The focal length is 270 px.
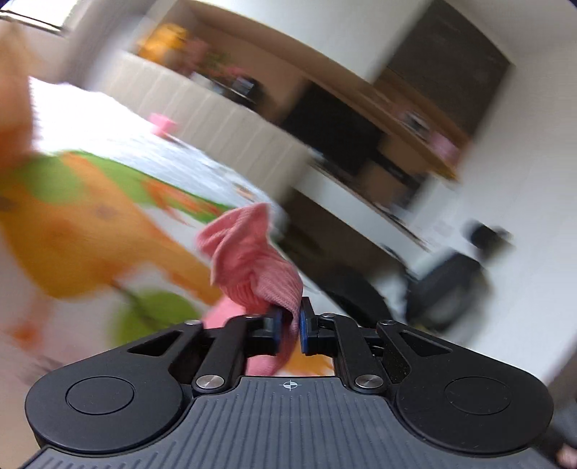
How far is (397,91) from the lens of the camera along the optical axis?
1.681 metres

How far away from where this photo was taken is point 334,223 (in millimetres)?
1885

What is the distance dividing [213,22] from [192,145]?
3.751 feet

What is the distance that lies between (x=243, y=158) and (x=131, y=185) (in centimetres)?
101.0

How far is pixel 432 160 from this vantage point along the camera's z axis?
5.771 ft

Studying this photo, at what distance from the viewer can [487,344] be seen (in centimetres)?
79.3

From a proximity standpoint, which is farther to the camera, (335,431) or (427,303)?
(427,303)

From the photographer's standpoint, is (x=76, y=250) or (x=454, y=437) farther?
(x=76, y=250)

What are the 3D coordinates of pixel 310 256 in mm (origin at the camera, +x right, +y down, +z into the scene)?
(136, 119, 1775)

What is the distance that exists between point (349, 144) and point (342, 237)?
65.4 cm

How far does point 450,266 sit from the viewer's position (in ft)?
3.845

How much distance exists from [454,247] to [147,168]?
150.4cm

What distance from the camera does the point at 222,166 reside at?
119.1 cm

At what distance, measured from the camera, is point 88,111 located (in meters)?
0.818

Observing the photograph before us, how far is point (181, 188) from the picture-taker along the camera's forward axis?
25.14 inches

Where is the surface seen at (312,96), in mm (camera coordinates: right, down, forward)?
(153, -964, 1665)

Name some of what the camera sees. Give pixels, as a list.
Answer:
- pink ribbed garment (249, 253)

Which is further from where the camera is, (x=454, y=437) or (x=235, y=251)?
(x=235, y=251)
